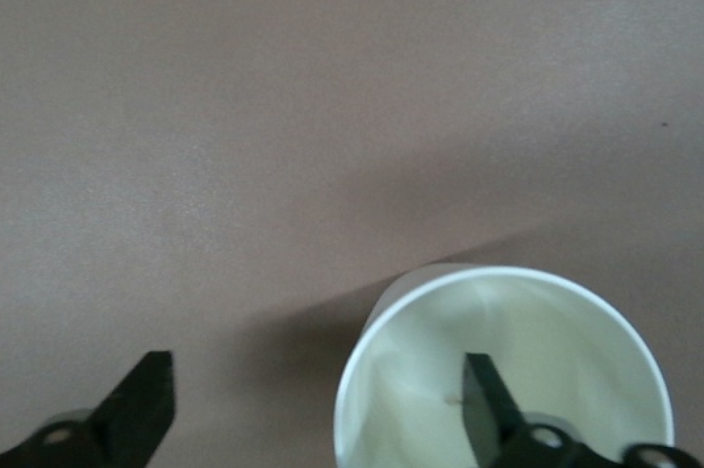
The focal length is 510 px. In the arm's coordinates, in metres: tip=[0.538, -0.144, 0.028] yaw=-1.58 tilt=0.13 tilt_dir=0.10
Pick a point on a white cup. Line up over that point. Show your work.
White cup: at (575, 366)
Spot straight below the gripper: (326, 349)
Offset right in the image: about 0.084 m
Offset up in the image: about 0.004 m
Image right, in the arm's axes = (cos(yaw), sin(yaw)) = (cos(-1.58), sin(-1.58)) = (-0.009, -1.000)
Image up, in the arm's axes = (-sin(yaw), cos(yaw)) = (1.000, -0.009)
Move = offset right * image right + offset up * image up = 0.084 * (-0.009, -1.000) + 0.004 * (1.000, -0.009) = (0.003, -0.084) m
Goal = tip + move = (0.538, -0.144) + (0.003, -0.084) = (0.541, -0.228) m
Length of the move = sqrt(0.003^2 + (-0.084)^2) = 0.084 m
Lined up before moving (within 0.02 m)? 0.084 >= 0.02, so no
